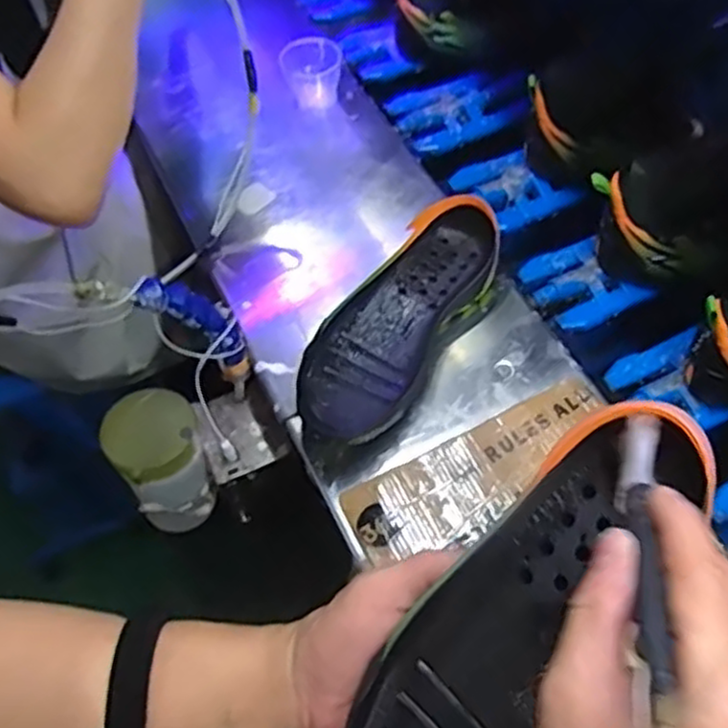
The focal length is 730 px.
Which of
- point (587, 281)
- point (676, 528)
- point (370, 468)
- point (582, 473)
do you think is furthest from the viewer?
point (587, 281)

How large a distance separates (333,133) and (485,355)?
319mm

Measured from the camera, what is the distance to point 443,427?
1.985 ft

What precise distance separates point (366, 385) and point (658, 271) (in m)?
0.296

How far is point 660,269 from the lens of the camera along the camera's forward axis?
2.154 ft

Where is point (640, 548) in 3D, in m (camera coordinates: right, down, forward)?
(0.101, 0.067, 0.257)

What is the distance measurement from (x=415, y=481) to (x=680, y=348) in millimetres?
282

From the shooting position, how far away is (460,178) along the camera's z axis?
785 mm

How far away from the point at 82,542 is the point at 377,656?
101.7 cm

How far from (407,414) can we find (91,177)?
0.306 m

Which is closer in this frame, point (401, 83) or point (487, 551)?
point (487, 551)

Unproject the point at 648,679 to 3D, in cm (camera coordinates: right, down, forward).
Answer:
(8.8, 9.8, 21.7)

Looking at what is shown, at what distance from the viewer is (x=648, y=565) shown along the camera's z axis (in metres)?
0.249

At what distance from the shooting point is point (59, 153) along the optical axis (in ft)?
1.886

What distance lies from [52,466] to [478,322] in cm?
86.0

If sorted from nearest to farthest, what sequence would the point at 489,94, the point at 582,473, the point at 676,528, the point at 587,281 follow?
the point at 676,528 → the point at 582,473 → the point at 587,281 → the point at 489,94

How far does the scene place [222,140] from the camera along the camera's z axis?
79.8 cm

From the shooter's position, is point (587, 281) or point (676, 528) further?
point (587, 281)

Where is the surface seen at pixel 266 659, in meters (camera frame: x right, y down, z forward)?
(-0.050, 0.154, 0.384)

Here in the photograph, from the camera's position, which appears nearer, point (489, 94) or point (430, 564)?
point (430, 564)

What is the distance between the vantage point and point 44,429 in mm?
1215

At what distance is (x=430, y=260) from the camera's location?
2.139 feet

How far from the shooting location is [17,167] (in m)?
0.559
